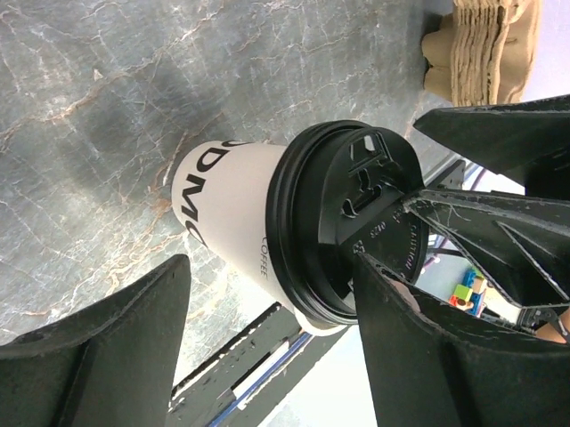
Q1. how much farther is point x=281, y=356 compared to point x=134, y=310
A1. 0.277m

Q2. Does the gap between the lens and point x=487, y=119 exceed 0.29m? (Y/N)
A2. N

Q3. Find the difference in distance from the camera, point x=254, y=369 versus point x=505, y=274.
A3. 0.162m

